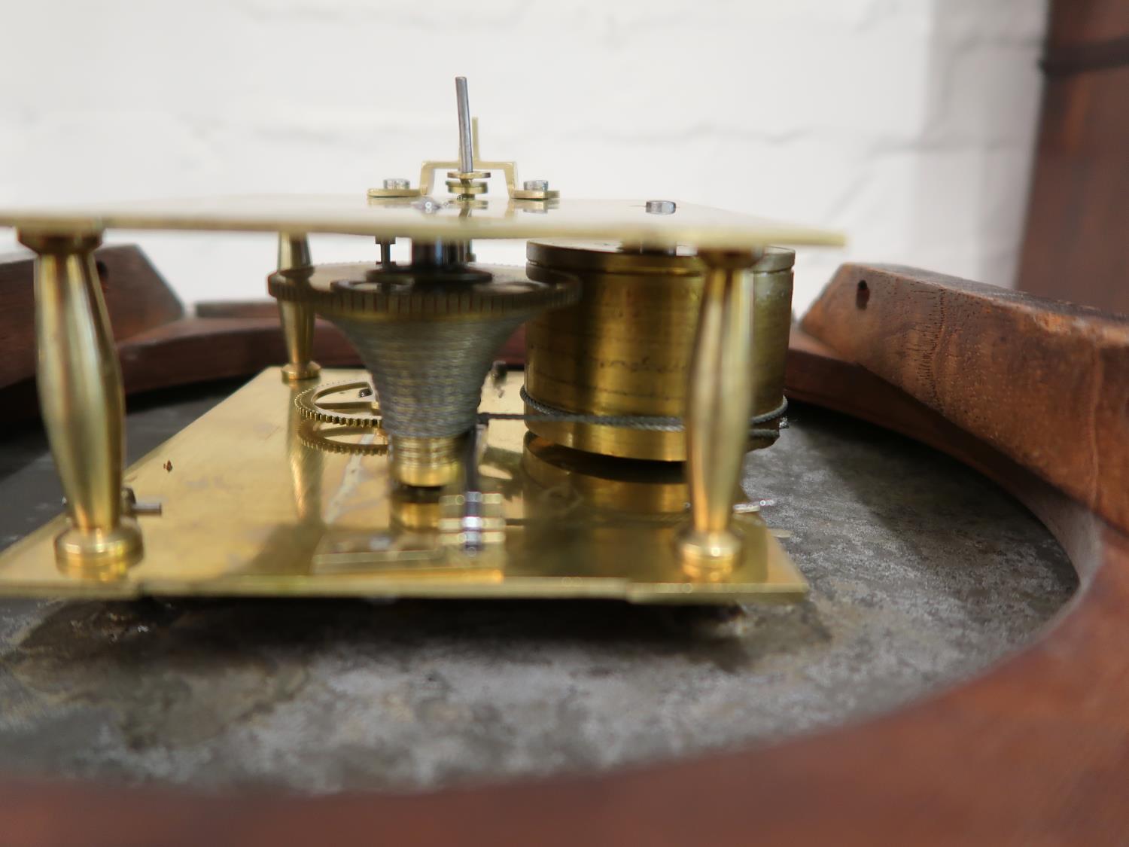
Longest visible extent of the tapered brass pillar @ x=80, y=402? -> 55 millimeters
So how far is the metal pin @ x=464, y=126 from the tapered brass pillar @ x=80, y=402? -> 106 millimeters
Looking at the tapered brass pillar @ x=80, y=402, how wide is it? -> 14 millimeters
